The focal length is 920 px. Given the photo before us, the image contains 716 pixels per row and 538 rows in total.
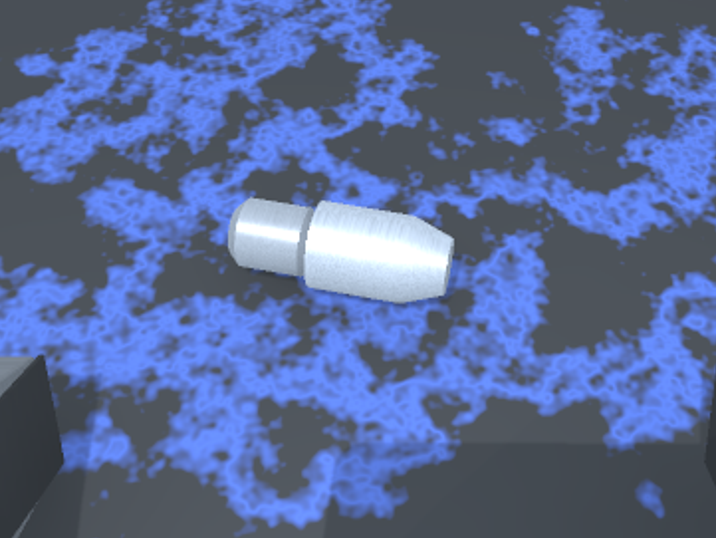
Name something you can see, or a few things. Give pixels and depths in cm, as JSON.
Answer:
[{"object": "plug", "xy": [344, 249], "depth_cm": 14.9}]

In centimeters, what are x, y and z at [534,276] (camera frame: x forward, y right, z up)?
(16.0, 3.1, -0.1)

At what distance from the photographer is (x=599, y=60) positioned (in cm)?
19.3

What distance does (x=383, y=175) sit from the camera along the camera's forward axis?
0.577ft

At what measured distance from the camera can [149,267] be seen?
0.165 metres

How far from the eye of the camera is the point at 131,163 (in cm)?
18.0

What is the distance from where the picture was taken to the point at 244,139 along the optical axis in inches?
7.19

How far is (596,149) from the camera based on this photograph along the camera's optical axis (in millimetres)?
178

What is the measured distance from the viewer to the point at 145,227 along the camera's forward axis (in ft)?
0.559

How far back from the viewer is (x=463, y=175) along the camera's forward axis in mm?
175

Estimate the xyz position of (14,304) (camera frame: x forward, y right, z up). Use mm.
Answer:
(162, -57, -6)
